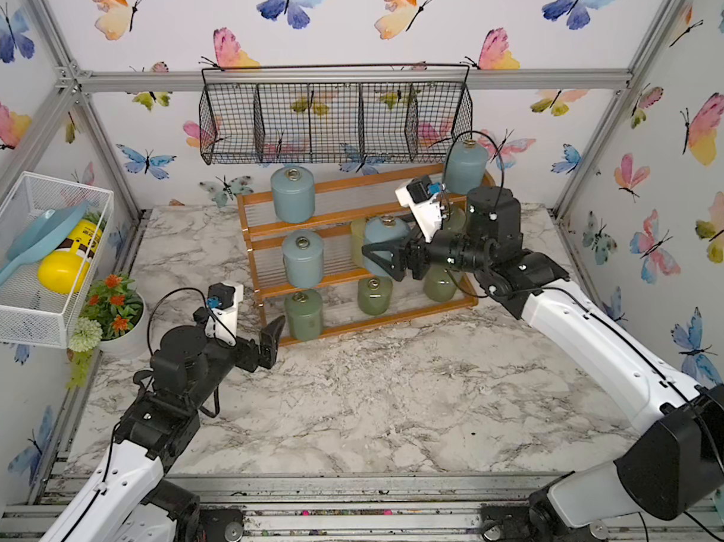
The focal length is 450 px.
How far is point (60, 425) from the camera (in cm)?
92.2
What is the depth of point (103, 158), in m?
1.091
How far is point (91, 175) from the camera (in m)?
1.073
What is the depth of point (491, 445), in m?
0.850
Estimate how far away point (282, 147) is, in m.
1.118
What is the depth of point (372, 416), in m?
0.882
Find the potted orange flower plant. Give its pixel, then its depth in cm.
(112, 321), 86.4 cm
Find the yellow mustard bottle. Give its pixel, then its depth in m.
(64, 270), 0.710 m
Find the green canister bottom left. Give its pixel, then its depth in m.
(304, 306), 0.921 m
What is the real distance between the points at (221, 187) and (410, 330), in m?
0.627
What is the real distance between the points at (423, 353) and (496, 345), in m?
0.162
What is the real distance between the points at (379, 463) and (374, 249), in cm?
42.0
